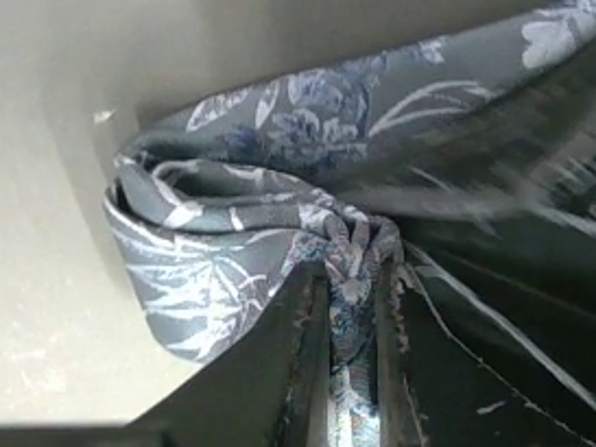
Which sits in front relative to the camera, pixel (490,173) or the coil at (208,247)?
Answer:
pixel (490,173)
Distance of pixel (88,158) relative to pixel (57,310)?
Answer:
Close to 0.041 m.
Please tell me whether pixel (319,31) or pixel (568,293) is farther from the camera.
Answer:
Pixel (319,31) is deeper.
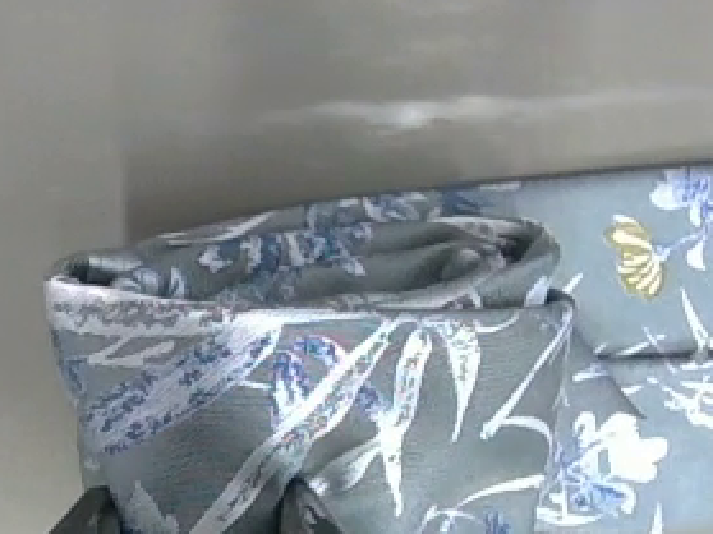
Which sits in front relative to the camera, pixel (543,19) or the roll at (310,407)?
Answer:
the roll at (310,407)
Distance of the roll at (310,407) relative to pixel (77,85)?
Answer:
Close to 0.067 m.
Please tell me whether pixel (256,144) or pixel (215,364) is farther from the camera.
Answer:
Pixel (256,144) is deeper.
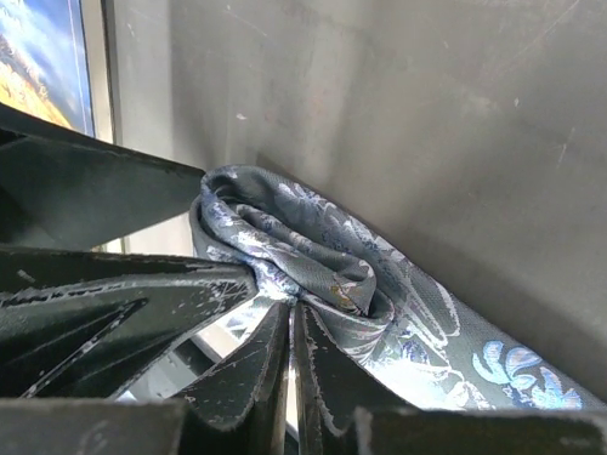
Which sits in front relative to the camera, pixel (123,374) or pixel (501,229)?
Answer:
pixel (501,229)
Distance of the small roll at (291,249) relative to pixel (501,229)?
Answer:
Close to 0.059 m.
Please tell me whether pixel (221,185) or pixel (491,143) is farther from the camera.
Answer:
Pixel (221,185) is deeper.
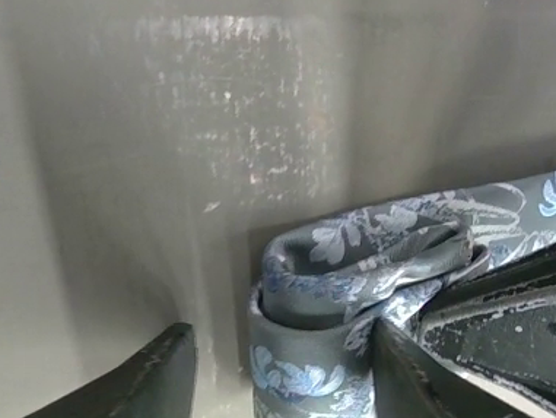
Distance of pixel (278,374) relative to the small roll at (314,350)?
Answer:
Close to 0.013 m.
